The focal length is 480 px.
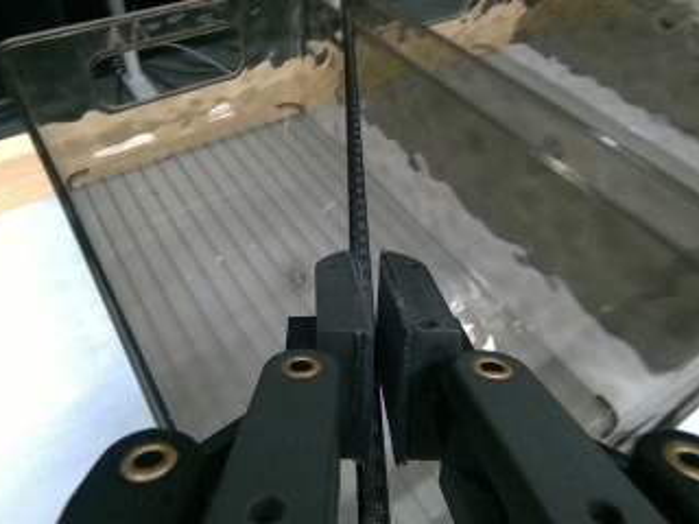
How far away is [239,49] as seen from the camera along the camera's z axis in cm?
26.5

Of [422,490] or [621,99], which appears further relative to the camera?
[621,99]

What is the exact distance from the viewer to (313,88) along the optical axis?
29.3 centimetres

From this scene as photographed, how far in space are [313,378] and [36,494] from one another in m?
0.154

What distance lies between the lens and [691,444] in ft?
0.192

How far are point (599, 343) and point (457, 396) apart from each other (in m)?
0.178

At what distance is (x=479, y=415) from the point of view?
6.3cm

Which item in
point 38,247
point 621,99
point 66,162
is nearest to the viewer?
point 38,247

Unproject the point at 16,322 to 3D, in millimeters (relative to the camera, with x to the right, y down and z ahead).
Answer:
(-146, 26, 199)

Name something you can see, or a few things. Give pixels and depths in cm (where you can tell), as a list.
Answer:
- smoky bin (223,252): 23.2 cm
- black chopstick (354,140)

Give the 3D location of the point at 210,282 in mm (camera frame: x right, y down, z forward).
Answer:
(-65, 10, 220)

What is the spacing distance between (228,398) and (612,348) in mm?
169

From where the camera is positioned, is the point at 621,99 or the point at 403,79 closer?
the point at 403,79

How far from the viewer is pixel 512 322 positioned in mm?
219

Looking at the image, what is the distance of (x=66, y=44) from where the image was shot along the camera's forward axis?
0.711 feet

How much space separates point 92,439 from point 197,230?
0.109 m

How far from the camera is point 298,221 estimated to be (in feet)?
0.812

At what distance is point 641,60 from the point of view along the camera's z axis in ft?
1.034
